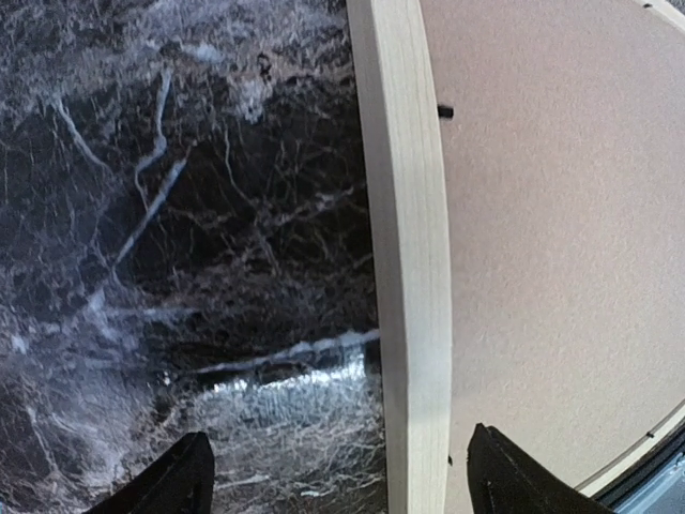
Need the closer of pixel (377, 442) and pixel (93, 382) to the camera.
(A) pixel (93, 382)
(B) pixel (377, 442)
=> A
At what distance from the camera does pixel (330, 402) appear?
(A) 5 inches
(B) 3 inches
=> A
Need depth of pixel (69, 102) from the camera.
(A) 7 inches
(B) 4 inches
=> B
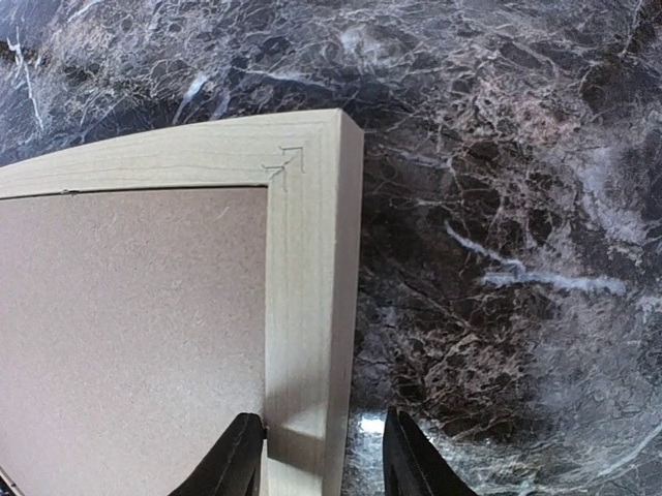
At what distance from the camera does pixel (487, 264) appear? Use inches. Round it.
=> 4 inches
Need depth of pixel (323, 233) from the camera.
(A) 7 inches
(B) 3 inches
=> B
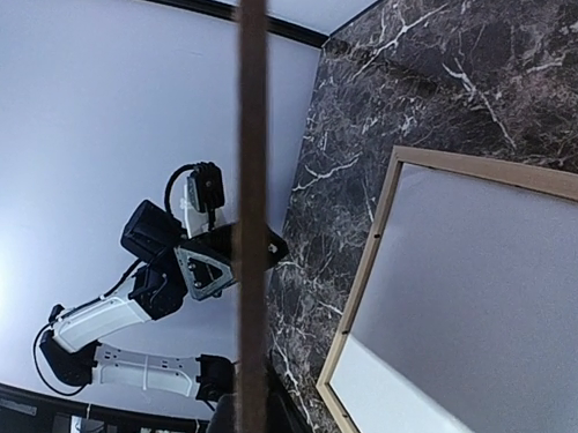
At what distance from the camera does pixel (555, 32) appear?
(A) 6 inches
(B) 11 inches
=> B
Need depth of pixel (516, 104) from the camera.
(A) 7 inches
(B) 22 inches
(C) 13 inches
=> C
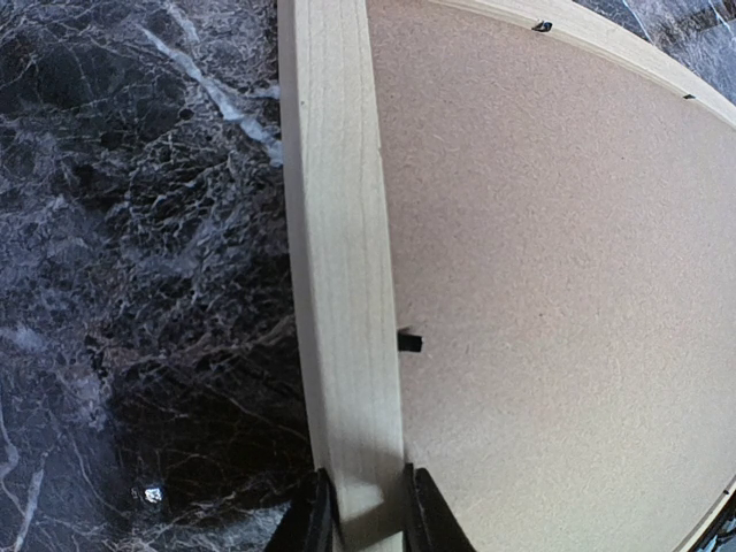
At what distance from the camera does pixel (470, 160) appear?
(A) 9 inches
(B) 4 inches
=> B
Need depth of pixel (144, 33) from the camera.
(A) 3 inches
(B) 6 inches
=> A
